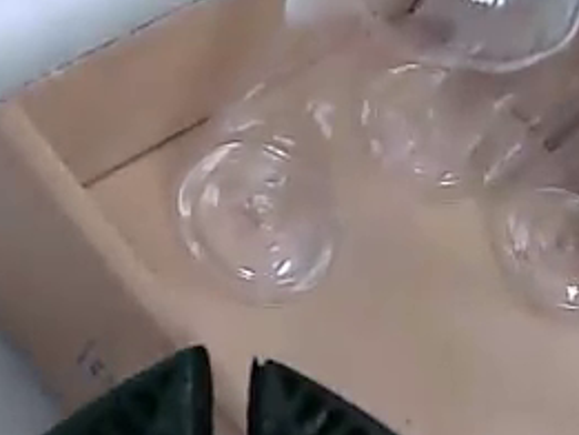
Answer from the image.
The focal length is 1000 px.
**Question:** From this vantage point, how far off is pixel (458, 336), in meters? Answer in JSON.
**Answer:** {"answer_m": 0.234}

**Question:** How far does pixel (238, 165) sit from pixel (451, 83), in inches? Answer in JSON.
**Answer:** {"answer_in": 2.5}

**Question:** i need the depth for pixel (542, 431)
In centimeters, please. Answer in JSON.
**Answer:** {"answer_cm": 23.0}

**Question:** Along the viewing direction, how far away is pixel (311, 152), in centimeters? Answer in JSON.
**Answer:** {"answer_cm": 24.2}

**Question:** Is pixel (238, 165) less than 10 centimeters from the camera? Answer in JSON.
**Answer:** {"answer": false}

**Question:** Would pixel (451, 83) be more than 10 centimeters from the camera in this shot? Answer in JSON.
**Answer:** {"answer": true}

